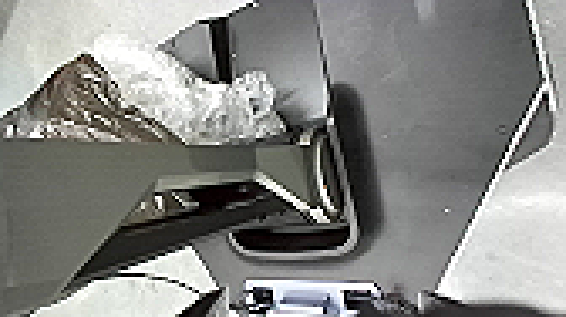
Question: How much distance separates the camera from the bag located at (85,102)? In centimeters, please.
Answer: 34.0 cm.

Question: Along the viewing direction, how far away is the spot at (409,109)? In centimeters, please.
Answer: Looks like 37.2 cm.

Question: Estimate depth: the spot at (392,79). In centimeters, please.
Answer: Roughly 38.0 cm from the viewpoint.

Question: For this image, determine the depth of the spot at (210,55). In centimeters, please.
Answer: That's 53.2 cm.

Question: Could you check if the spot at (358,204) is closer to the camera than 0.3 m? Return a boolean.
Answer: false

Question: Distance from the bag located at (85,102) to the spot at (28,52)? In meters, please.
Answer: That's roughly 1.312 m.

